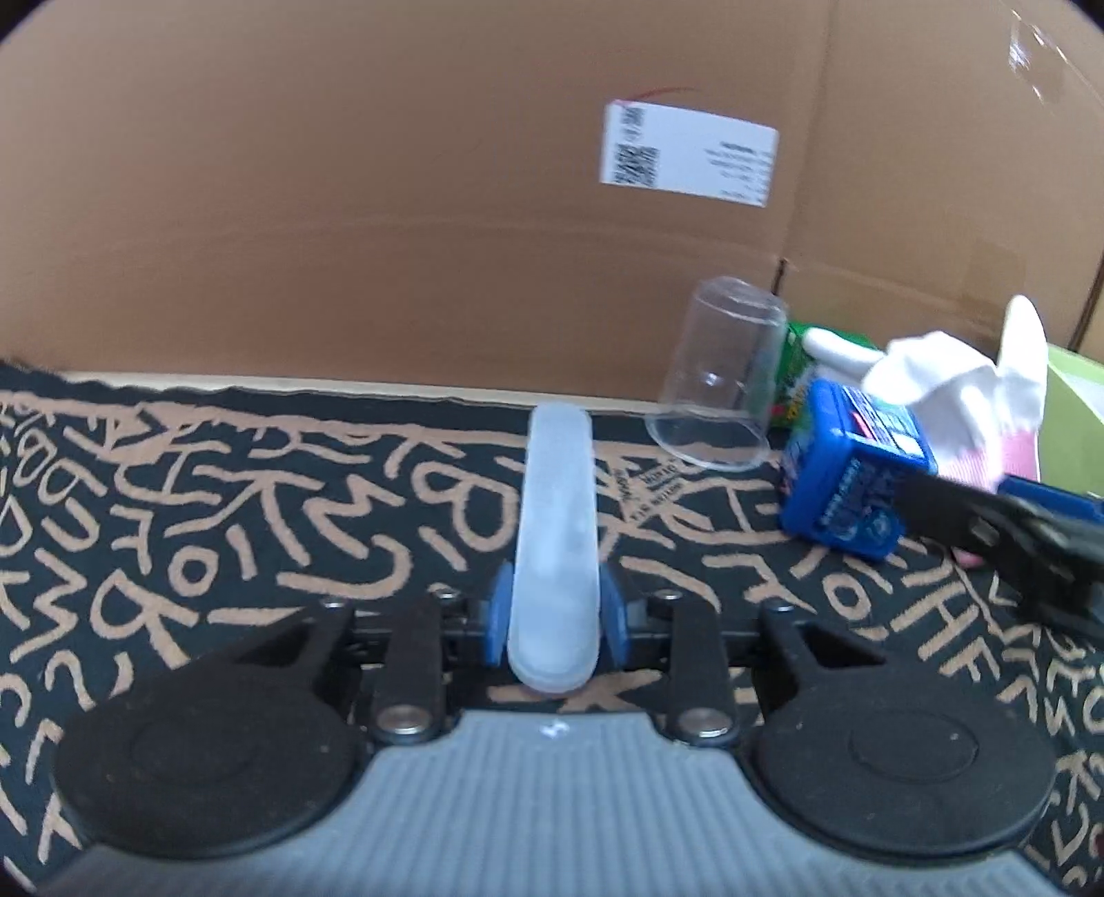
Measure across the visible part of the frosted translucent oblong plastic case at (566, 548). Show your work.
Actual size: about 2.4 cm
Edge pixels: (516, 544), (598, 552)
Size in pixels = sqrt((598 - 516)^2 + (552 - 544)^2) = 82 px
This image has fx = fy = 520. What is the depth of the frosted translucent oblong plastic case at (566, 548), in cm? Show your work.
Distance from the camera = focal length * actual size / size in pixels = 520 * 2.4 / 82 = 15.2 cm
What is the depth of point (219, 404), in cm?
23.7
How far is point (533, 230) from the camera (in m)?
0.223
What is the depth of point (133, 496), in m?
0.176
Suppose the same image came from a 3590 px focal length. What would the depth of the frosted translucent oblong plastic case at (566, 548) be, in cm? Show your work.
Distance from the camera = focal length * actual size / size in pixels = 3590 * 2.4 / 82 = 105.1 cm
